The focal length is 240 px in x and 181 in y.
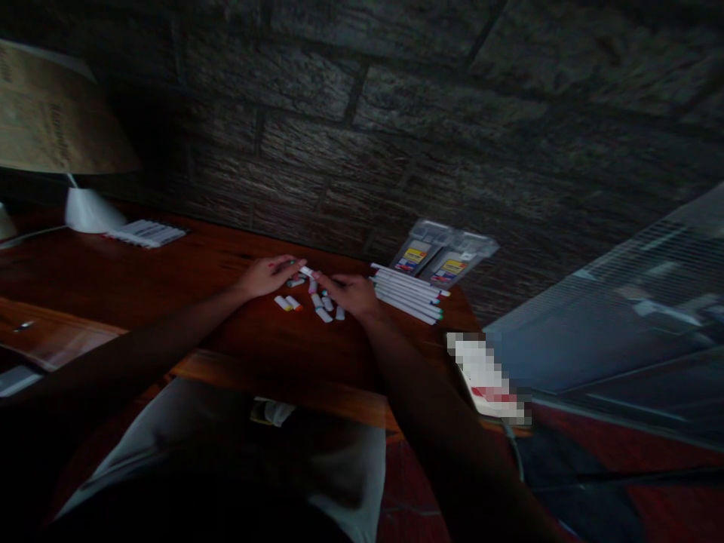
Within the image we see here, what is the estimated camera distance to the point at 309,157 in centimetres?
46.6

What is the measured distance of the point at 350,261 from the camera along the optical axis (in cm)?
59.6

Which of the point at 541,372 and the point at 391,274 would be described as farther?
the point at 541,372

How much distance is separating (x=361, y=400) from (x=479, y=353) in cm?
23.5

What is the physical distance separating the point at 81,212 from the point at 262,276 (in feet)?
1.286

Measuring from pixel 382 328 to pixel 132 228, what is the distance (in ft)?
1.796

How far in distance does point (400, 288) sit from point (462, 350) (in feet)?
0.586

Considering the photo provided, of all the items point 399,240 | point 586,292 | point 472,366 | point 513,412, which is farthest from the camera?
point 586,292

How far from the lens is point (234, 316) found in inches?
13.68

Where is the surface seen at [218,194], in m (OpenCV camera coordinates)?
(-0.343, -0.247, 0.529)

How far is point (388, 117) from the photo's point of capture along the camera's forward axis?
0.422 meters

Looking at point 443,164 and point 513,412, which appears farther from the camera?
point 443,164

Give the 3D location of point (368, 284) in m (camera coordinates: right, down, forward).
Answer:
(0.009, 0.028, 0.395)

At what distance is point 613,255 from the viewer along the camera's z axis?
2879 mm

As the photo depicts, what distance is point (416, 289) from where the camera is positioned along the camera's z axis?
543 mm

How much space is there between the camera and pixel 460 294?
1.961ft

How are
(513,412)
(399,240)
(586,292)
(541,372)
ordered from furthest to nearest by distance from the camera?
1. (586,292)
2. (541,372)
3. (399,240)
4. (513,412)

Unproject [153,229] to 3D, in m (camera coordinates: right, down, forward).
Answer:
(-0.439, -0.118, 0.441)

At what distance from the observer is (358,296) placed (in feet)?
1.243

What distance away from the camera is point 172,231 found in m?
0.456

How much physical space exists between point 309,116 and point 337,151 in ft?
0.285

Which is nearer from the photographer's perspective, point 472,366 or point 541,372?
point 472,366

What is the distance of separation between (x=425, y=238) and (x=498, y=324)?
4.265 ft
